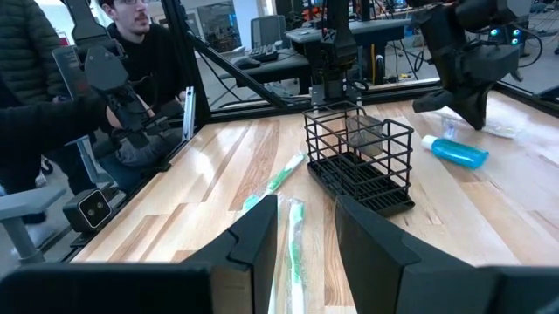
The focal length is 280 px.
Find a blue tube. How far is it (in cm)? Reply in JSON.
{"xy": [465, 155], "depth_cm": 39.8}
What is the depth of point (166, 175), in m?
0.536
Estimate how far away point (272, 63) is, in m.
1.167
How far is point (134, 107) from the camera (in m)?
0.462
